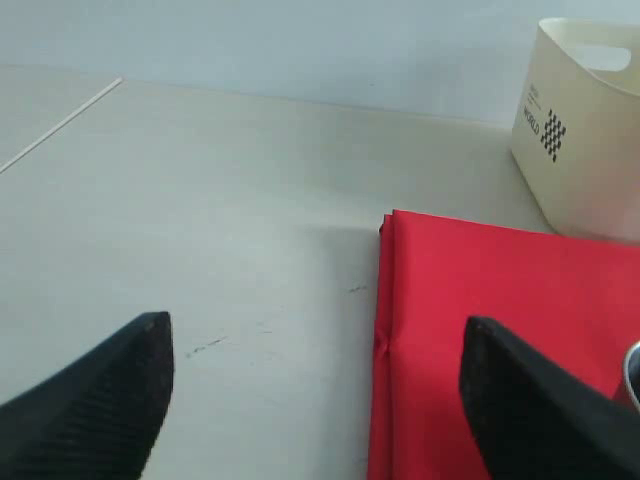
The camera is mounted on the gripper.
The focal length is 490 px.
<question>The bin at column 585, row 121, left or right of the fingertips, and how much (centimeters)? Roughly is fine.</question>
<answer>It's 21 cm right.</answer>
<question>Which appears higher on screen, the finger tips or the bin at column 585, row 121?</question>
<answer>In the photo, the bin at column 585, row 121 appears higher than the finger tips.</answer>
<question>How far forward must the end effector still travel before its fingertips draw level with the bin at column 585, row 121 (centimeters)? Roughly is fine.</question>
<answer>That'd be 30 cm.</answer>
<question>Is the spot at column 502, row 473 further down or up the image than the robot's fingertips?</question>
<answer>The spot at column 502, row 473 is further down in the image.</answer>
